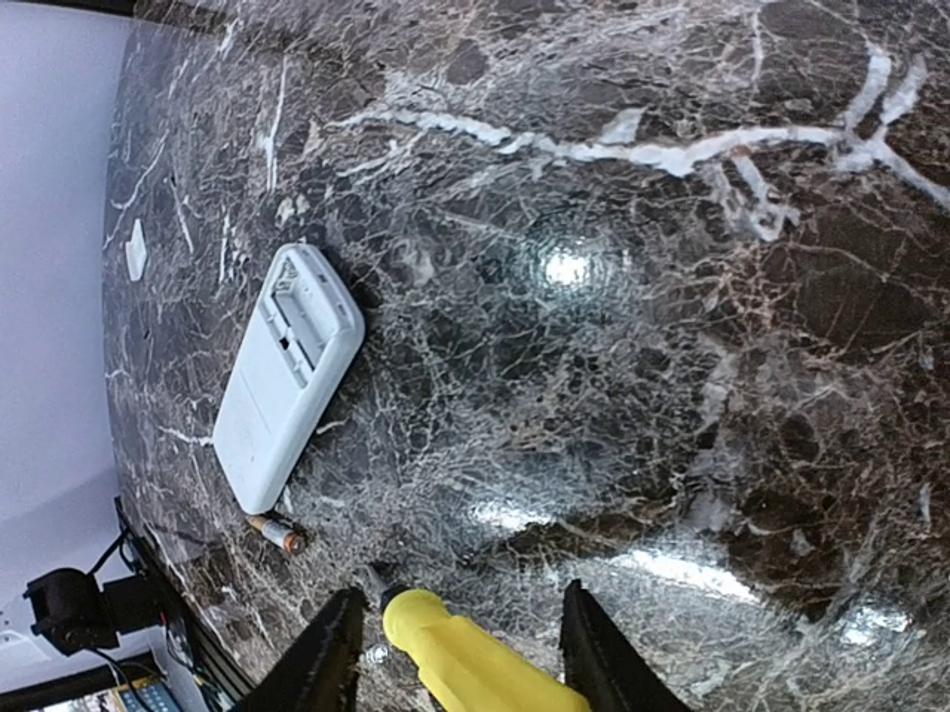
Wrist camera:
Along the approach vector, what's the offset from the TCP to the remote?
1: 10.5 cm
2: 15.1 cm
1
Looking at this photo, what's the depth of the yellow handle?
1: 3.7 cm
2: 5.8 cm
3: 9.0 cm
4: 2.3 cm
3
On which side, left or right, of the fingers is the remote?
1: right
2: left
2
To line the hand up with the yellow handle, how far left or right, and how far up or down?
right by 0.1 cm, down by 0.9 cm
